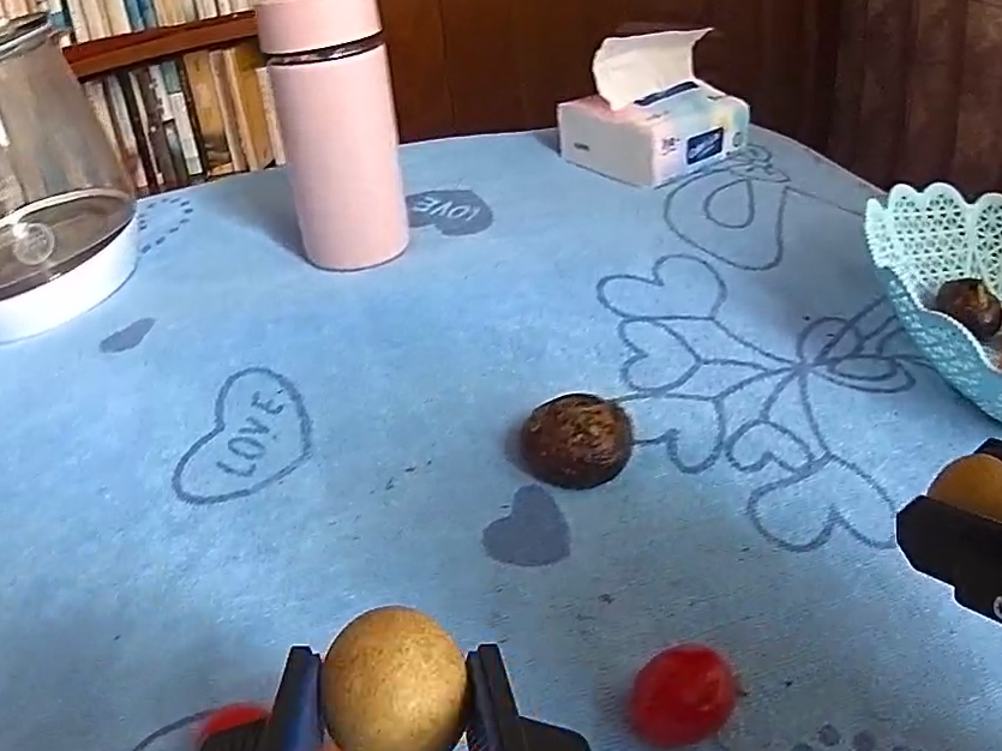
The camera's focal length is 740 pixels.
**What is wider in real life, the dark brown fruit at (577,438) or the cherry tomato at (684,692)?**
dark brown fruit

**which direction does the smooth pink cylindrical flask need to be dragged to reach the cherry tomato at (684,692), right or left?**
right

**Please state whether the smooth pink cylindrical flask is down or up from the dark brown fruit at (577,438) in the image frame.**
up

**Which is it for the smooth pink cylindrical flask to reach the cherry tomato at (684,692): farther from the camera, or closer to it?**
closer

**When the smooth pink cylindrical flask is moved to the dark brown fruit at (577,438), does it go right or left in the photo?**
right

